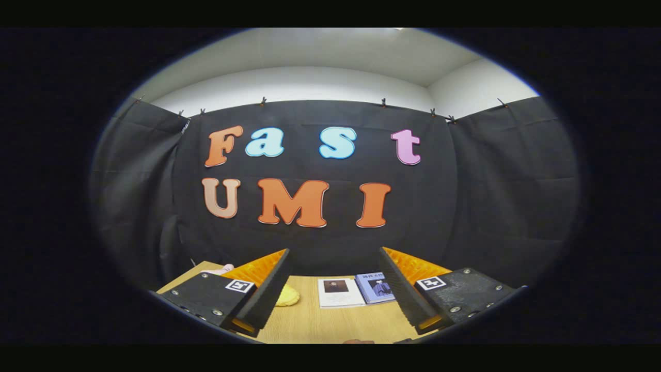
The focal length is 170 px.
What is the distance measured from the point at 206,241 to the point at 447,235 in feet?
5.26

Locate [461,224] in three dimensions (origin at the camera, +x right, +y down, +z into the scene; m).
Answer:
(0.843, 0.244, 0.886)

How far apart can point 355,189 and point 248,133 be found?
0.74m

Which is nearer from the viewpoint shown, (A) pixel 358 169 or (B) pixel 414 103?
(A) pixel 358 169

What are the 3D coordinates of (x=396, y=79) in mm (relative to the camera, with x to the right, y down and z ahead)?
(810, -1732, 1649)

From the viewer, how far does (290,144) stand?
88.5cm

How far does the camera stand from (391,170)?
91.4 cm

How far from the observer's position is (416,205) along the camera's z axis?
0.92m

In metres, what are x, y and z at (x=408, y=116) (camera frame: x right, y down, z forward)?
(0.482, -0.576, 0.935)

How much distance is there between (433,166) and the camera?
93.7 cm

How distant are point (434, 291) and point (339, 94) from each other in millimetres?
1944

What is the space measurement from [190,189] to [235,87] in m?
1.49

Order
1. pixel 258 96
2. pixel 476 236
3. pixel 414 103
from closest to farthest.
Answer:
pixel 476 236 → pixel 258 96 → pixel 414 103

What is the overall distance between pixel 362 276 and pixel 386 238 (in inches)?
11.14

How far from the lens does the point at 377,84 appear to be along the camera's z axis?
5.280 feet

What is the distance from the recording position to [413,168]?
926 mm

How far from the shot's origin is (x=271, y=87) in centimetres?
141.5

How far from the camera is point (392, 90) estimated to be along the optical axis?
1632mm

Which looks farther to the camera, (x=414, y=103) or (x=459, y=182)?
(x=414, y=103)

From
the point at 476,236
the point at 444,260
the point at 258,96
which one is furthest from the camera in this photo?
the point at 258,96

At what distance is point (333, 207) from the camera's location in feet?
2.91

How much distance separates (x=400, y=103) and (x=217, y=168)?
1988 mm

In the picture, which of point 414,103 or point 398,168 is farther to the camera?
point 414,103
